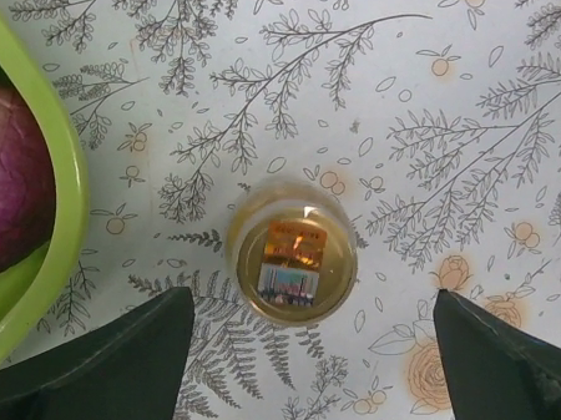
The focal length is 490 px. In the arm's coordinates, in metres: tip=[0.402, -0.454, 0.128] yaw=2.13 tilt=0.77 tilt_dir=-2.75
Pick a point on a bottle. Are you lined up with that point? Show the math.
Bottle: at (291, 238)
Where the gripper would land if lowered straight down: (311, 297)
Error right in the image ≈ -0.007 m
Error up in the image ≈ 0.020 m
Image right, in the arm's axes = (cos(yaw), sin(yaw)) = (cos(2.13), sin(2.13)) = (-0.531, 0.848)
Image up, in the arm's axes = (-sin(yaw), cos(yaw)) = (-0.848, -0.531)
Move = error right × image right + error up × image up = -0.007 × (-0.531, 0.848) + 0.020 × (-0.848, -0.531) = (-0.013, -0.017) m
Target = tip + move = (0.402, -0.454) + (-0.013, -0.017) = (0.389, -0.471) m
Distance to move = √((-0.013)² + (-0.017)²) = 0.021 m
Lined up (within 0.02 m)? 0.021 ≥ 0.02, so no
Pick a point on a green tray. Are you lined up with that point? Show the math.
Green tray: at (19, 305)
Where the gripper would land if lowered straight down: (311, 297)
Error right in the image ≈ -0.095 m
Error up in the image ≈ -0.004 m
Image right, in the arm's axes = (cos(yaw), sin(yaw)) = (cos(2.13), sin(2.13)) = (-0.531, 0.848)
Image up, in the arm's axes = (-sin(yaw), cos(yaw)) = (-0.848, -0.531)
Move = error right × image right + error up × image up = -0.095 × (-0.531, 0.848) + (-0.004) × (-0.848, -0.531) = (0.054, -0.078) m
Target = tip + move = (0.402, -0.454) + (0.054, -0.078) = (0.456, -0.532) m
Distance to move = √(0.054² + (-0.078)²) = 0.095 m
Lined up (within 0.02 m)? 0.095 ≥ 0.02, so no
